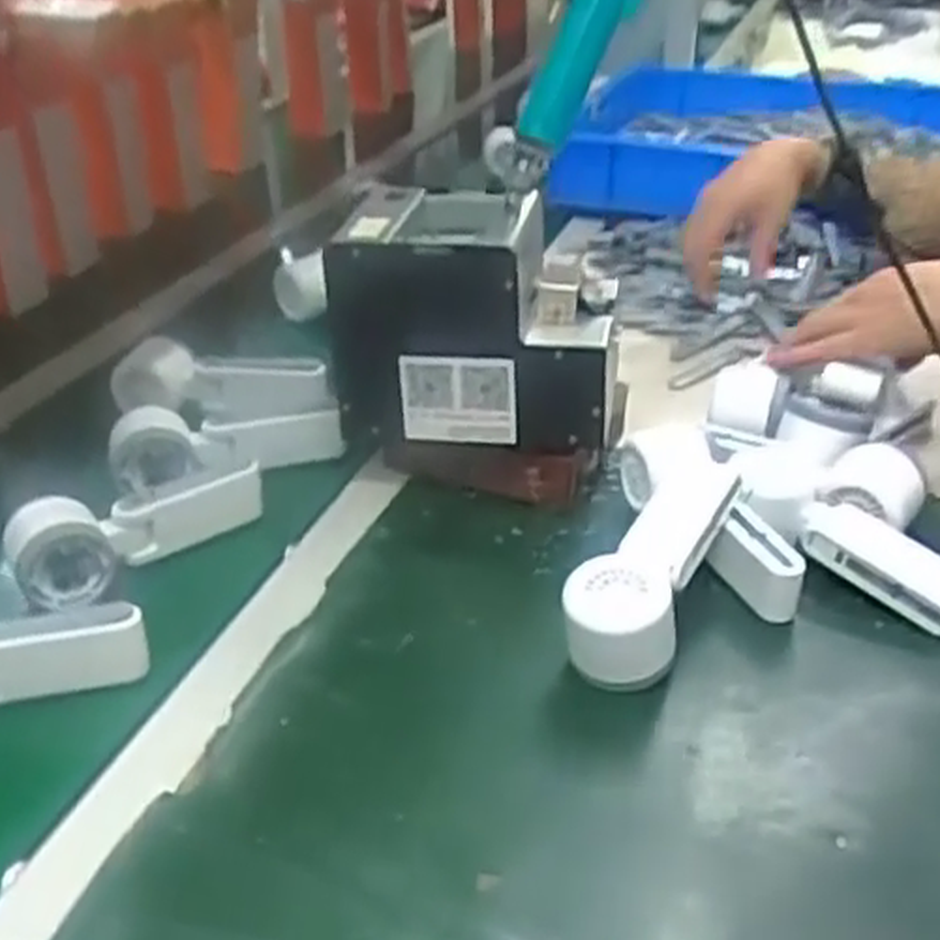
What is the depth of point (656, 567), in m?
0.634
